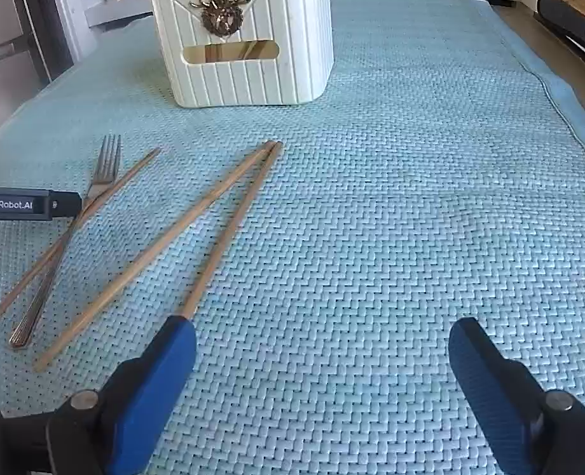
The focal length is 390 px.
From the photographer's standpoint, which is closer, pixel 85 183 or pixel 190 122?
pixel 85 183

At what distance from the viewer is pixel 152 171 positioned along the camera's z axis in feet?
1.008

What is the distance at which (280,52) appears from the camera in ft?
1.032

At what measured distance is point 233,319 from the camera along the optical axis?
0.664 ft

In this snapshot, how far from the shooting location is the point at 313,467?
5.68 inches

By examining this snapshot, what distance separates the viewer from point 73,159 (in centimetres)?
34.6

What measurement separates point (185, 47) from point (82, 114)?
0.191m

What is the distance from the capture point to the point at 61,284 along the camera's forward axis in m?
0.232

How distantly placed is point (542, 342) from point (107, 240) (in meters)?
0.278

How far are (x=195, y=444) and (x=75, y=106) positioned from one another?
1.518 ft

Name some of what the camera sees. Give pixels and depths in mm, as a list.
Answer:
- worktop (391, 218): 239 mm

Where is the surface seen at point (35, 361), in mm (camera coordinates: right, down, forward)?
(-154, 76, 189)

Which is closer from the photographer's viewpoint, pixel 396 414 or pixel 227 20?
pixel 396 414

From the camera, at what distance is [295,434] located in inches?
6.12

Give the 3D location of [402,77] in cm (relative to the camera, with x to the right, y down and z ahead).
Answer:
(11.3, -16.7, 37.3)

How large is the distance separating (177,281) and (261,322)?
2.39 inches

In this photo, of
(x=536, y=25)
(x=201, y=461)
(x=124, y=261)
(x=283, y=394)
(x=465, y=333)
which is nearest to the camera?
(x=465, y=333)

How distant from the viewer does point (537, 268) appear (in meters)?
0.195
